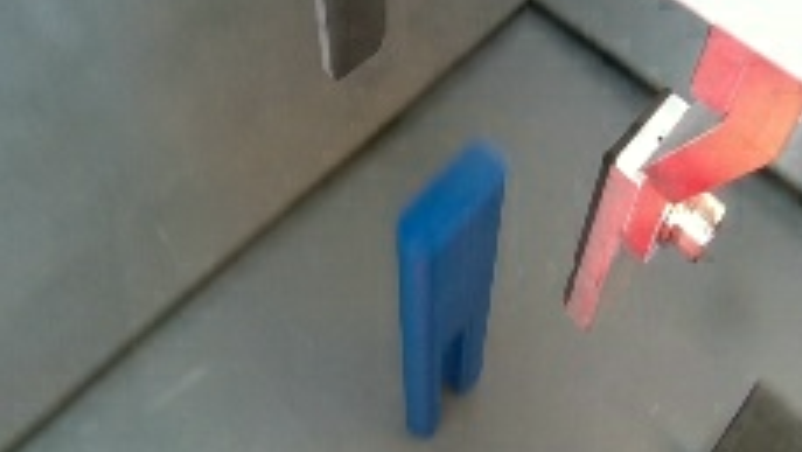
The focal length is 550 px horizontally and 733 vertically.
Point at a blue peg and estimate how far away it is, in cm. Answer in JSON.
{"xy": [450, 236], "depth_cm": 16.2}
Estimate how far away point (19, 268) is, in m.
0.23
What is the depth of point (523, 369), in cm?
25.3
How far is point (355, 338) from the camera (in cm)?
26.1
